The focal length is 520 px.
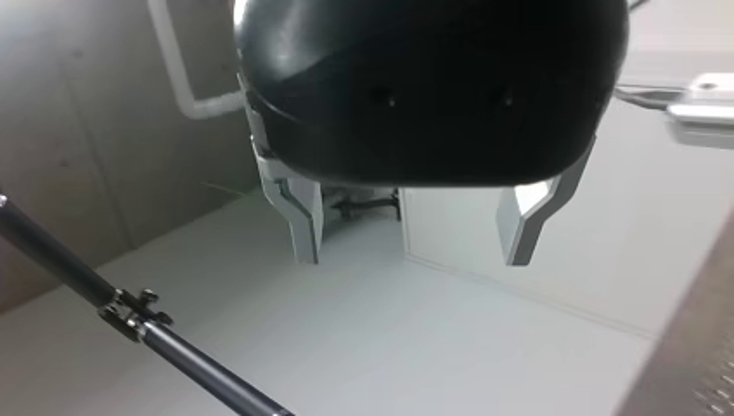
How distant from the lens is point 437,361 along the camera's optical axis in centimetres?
149.7

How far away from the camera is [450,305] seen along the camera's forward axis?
5.601 feet

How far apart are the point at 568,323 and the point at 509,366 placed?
261mm

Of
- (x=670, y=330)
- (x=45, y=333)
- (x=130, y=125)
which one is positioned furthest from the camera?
(x=130, y=125)

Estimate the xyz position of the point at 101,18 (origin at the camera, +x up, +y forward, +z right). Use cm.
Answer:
(73.6, 193.5, -99.0)

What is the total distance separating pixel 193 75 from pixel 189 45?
0.110m

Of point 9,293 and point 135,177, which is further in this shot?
point 135,177

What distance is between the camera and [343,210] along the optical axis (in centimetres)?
227.2

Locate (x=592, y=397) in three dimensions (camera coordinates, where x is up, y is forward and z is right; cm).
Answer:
(-44.6, 132.4, 55.4)

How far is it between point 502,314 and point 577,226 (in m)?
0.362

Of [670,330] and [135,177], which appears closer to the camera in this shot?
[670,330]

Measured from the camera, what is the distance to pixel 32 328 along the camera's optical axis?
6.190ft

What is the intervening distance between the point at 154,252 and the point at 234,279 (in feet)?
1.656

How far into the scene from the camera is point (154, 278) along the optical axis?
2.104 meters

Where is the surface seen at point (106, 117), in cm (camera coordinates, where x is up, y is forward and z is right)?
(39.7, 205.1, -102.8)

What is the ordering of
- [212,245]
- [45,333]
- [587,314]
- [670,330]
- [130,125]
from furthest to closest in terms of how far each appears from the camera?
1. [212,245]
2. [130,125]
3. [45,333]
4. [587,314]
5. [670,330]

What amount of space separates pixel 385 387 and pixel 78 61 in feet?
5.186

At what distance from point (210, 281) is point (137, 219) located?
1.669 ft

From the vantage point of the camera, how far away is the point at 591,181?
1403 millimetres

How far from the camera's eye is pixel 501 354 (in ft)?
4.899

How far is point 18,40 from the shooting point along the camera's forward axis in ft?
5.745

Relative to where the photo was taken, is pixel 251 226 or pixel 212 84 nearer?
pixel 212 84

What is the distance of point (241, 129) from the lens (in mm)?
2559
